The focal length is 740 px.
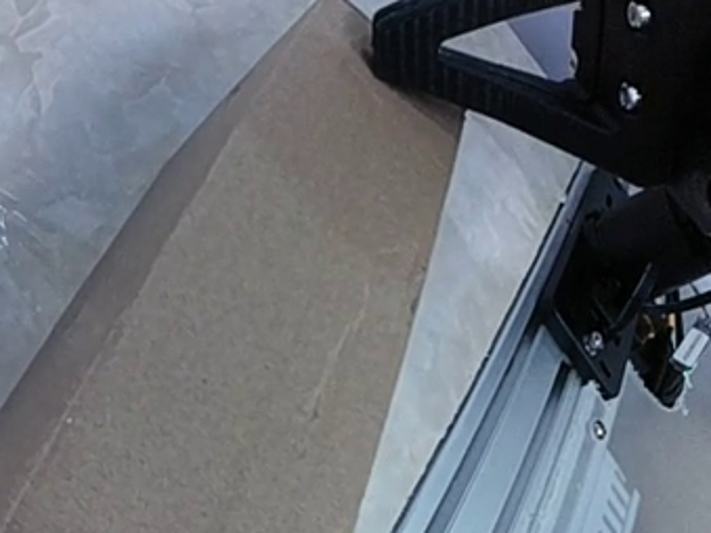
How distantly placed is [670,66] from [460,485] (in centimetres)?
17.8

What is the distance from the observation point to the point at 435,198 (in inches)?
6.70

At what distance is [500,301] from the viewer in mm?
352

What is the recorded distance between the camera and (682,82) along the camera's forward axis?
16.4cm

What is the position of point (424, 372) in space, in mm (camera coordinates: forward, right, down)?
(292, 28, 42)

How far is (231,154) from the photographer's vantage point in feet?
0.432

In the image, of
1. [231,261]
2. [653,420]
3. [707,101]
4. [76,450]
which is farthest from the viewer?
[653,420]

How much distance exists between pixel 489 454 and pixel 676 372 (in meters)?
0.227

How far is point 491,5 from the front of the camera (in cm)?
16.7

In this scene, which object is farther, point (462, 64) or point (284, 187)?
point (462, 64)

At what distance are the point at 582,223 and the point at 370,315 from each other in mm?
332

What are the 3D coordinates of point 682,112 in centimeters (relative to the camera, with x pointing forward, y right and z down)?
(16.8, 8.0, -3.8)

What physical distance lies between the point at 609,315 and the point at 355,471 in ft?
1.000

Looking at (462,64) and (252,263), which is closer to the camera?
(252,263)

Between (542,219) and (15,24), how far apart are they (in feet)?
0.994

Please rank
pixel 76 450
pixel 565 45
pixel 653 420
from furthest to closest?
pixel 565 45 → pixel 653 420 → pixel 76 450

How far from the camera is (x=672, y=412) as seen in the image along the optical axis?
44.2cm

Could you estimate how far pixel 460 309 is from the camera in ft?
1.068

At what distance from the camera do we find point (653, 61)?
0.162m

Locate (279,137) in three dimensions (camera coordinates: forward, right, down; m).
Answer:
(0.142, -0.014, -0.025)

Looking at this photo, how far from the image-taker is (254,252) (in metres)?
0.125

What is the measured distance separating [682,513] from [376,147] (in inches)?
13.95

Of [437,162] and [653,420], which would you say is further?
[653,420]
